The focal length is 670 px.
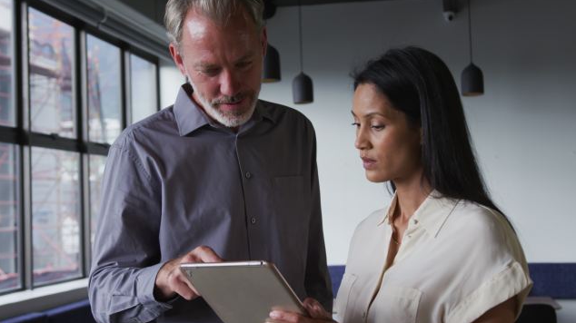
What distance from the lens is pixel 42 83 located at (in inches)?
235

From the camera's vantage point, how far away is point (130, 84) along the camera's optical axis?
301 inches

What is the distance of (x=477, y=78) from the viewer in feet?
19.7

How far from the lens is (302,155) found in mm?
1930

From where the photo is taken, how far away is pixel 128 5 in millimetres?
6137

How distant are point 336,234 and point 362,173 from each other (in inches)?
30.0

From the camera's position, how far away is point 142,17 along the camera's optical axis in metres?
6.49

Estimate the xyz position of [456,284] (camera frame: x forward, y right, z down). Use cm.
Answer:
(152, 38, 28)

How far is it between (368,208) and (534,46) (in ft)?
8.47

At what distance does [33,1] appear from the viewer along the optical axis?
5.78 m

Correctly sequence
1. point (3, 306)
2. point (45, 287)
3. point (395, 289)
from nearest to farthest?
point (395, 289) → point (3, 306) → point (45, 287)

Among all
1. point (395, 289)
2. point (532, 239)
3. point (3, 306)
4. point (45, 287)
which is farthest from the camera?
point (532, 239)

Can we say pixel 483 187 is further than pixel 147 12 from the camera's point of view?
No

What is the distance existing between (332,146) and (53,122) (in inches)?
123

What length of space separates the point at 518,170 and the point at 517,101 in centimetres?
76

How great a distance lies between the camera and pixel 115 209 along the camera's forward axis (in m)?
1.64

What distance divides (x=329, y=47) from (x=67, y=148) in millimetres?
3238

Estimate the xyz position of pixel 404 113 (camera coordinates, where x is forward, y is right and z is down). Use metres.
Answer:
(1.66, 0.29, -0.12)

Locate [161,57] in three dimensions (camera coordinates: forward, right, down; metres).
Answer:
(7.78, -1.47, -1.21)

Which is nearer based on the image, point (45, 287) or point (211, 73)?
point (211, 73)

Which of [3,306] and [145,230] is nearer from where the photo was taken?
[145,230]

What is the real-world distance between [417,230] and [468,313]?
0.86 feet

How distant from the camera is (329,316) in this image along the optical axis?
1498 millimetres
